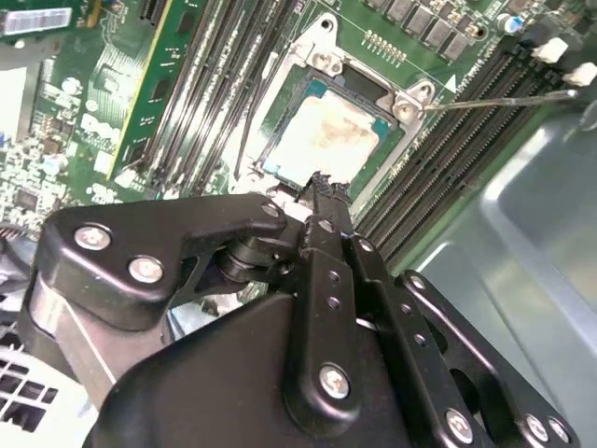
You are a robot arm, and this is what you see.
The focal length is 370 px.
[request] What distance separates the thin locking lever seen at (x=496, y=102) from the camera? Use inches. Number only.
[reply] 6.9
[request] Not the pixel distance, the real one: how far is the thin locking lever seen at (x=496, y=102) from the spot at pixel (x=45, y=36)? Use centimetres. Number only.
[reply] 19.2
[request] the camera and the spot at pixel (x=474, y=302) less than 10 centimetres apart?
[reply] nope
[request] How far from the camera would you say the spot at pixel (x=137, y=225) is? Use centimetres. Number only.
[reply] 7.8
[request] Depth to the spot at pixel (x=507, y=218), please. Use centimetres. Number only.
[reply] 18.6
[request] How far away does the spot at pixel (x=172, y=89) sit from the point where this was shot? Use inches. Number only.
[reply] 6.7
